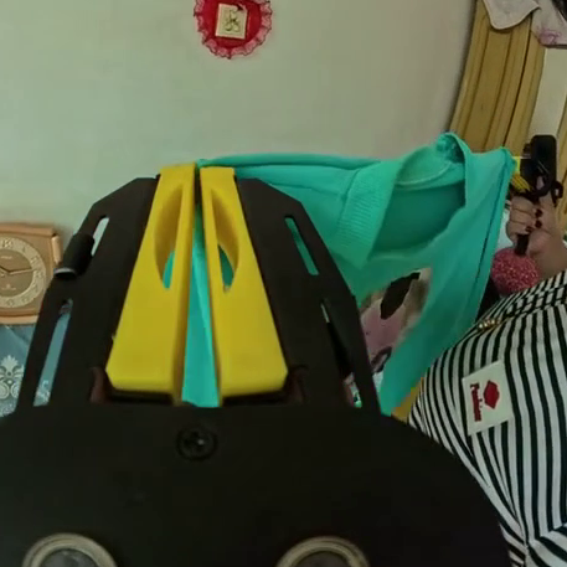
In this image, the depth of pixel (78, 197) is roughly 46 in.
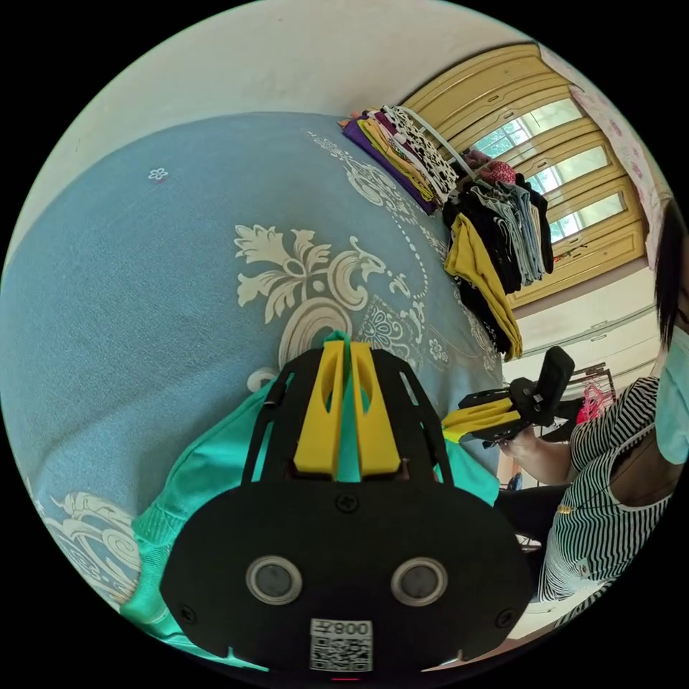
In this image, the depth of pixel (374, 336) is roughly 11 in.
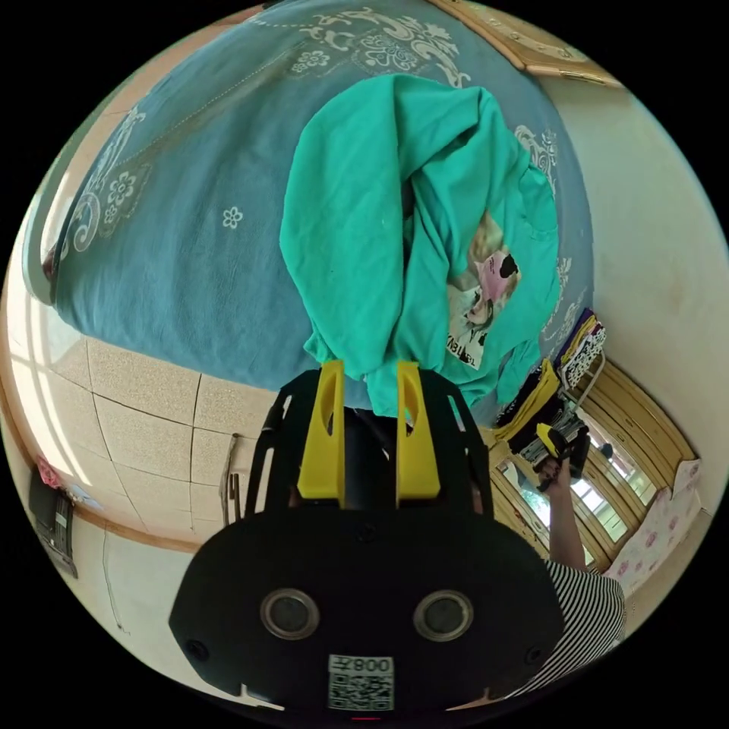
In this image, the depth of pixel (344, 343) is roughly 11 in.
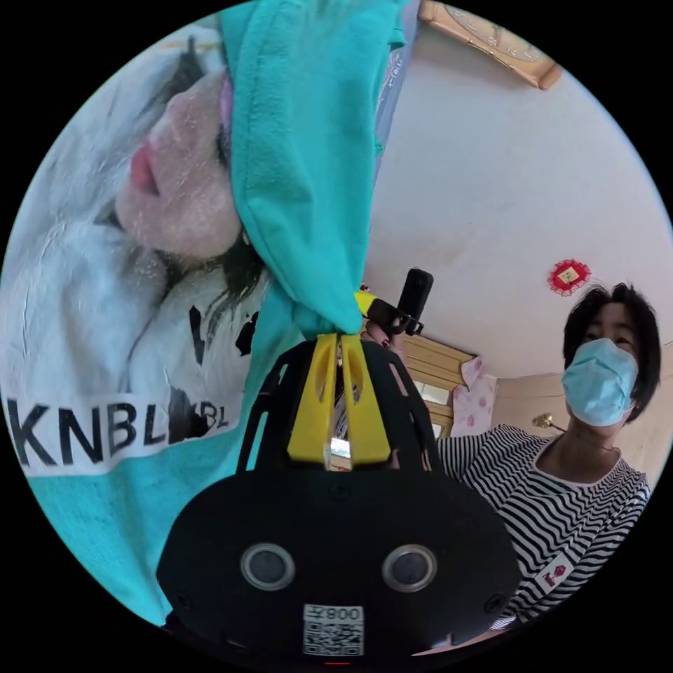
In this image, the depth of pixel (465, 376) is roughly 56 in.
